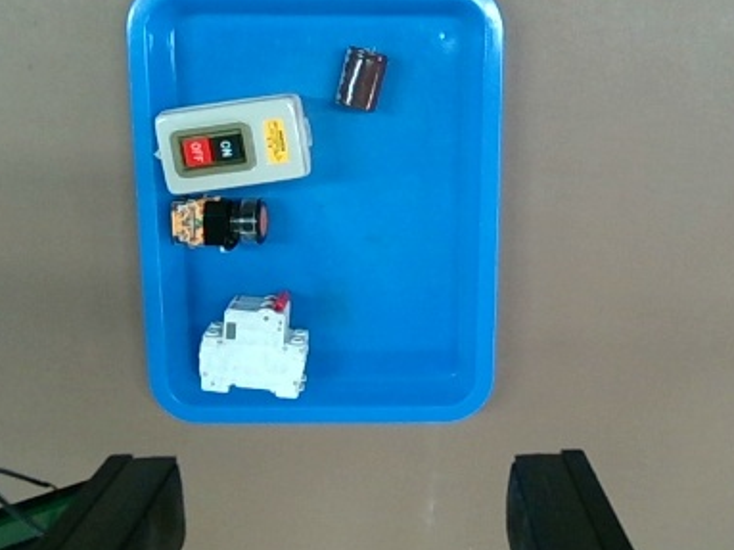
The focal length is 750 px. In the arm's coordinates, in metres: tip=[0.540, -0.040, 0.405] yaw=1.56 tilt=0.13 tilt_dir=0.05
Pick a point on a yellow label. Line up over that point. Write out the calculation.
Yellow label: pixel (275, 127)
Where the gripper would land: (375, 179)
Error right in the picture ≈ -0.067 m
Error up in the picture ≈ 0.046 m
Picture right, in the arm's axes = (cos(yaw), sin(yaw)) = (cos(1.56), sin(1.56)) = (0.011, 1.000)
Picture up, in the arm's axes = (-sin(yaw), cos(yaw)) = (-1.000, 0.011)
Move = error right · picture right + error up · picture up = -0.067 · (0.011, 1.000) + 0.046 · (-1.000, 0.011) = (-0.047, -0.066) m
New position = tip + move = (0.540, -0.040) + (-0.047, -0.066) = (0.493, -0.106) m
Length of the move = √((-0.047)² + (-0.066)²) = 0.081 m
Lined up before the move (within 0.02 m)? 0.081 ≥ 0.02, so no
